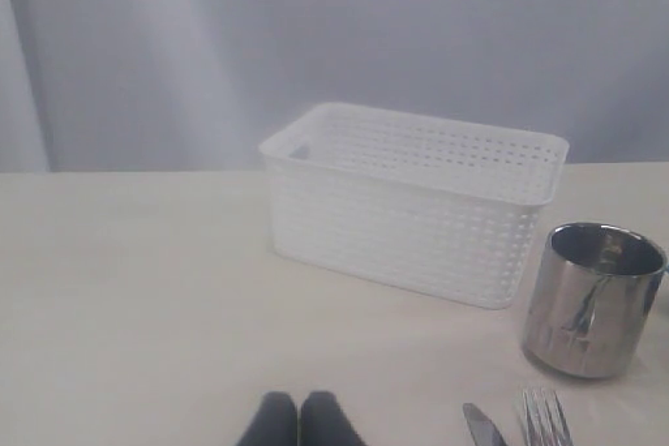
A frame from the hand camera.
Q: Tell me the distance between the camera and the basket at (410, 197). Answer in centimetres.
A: Looks like 44.7 centimeters.
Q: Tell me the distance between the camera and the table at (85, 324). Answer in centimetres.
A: Looks like 45.8 centimeters.
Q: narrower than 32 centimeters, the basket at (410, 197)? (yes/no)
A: yes
